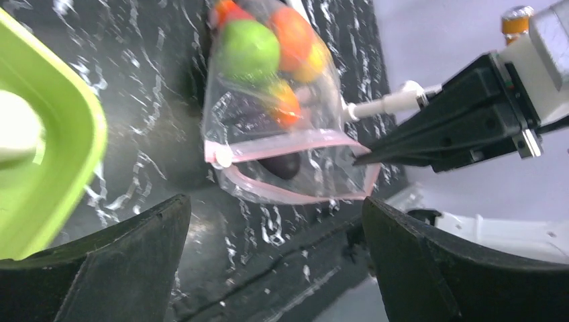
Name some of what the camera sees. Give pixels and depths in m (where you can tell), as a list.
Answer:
- dark eggplant (280, 164)
- bag (268, 114)
- green round fruit (249, 48): 0.325 m

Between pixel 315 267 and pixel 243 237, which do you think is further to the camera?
pixel 315 267

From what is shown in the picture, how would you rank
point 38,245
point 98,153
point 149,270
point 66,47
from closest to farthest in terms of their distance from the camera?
point 149,270
point 38,245
point 98,153
point 66,47

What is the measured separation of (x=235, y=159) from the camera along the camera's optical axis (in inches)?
9.37

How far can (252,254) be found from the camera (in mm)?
425

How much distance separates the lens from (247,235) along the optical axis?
16.64 inches

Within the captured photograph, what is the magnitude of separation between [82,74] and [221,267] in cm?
27.9

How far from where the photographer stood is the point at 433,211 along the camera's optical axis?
55.7 cm

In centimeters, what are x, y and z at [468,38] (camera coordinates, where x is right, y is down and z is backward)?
(45.5, -30.2, -69.0)

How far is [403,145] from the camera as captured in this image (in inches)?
9.62

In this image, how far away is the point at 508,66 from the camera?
199 mm

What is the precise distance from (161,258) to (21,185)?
0.752ft

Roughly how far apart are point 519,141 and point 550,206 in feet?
2.109

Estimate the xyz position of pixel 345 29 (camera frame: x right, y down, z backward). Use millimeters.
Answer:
(154, -311, -666)

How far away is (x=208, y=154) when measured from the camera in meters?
0.227

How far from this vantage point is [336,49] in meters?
0.630

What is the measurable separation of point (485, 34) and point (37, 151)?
858mm

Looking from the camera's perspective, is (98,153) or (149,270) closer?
(149,270)
